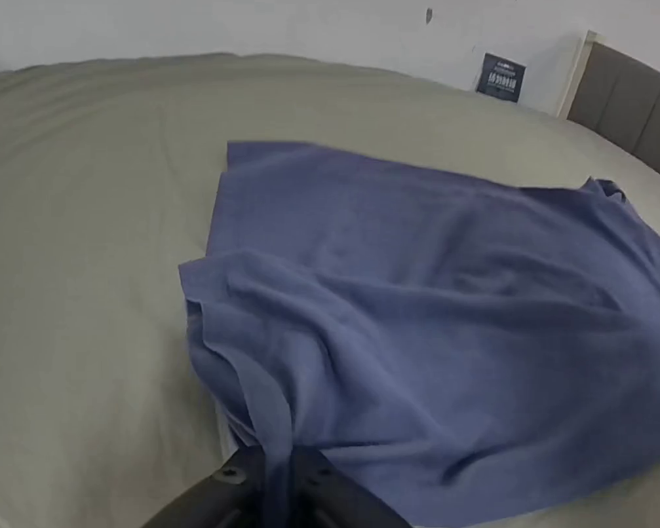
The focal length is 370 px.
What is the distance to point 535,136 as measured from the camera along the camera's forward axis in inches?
27.26

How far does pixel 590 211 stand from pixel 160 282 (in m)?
0.47

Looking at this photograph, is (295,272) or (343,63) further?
(343,63)

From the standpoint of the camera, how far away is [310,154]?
13.40 inches

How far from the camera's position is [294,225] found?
26.7cm

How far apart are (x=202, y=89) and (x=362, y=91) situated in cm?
28.5

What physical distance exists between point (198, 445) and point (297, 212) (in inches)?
7.18

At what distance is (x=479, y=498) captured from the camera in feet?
0.47

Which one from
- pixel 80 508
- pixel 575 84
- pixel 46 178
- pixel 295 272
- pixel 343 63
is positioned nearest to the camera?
pixel 80 508

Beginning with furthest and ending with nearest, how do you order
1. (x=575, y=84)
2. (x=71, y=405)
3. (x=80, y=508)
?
(x=575, y=84), (x=71, y=405), (x=80, y=508)

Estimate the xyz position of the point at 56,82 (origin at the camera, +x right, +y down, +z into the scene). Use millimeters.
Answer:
(-492, -354, 515)

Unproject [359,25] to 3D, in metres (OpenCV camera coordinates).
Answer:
(0.099, -0.644, 0.885)

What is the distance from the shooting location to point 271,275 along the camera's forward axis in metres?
0.20

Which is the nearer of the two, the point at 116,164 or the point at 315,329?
the point at 315,329

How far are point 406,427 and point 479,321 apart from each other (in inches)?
3.82

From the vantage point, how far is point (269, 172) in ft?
1.01

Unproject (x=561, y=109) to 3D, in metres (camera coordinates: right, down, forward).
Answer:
(0.845, -0.557, 1.123)

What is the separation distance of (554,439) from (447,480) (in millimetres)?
77

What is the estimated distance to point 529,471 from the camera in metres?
0.16

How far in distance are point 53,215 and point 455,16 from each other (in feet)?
3.70

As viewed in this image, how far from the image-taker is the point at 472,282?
251mm

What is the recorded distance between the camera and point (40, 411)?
0.442 feet

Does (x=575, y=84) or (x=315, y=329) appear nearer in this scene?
(x=315, y=329)
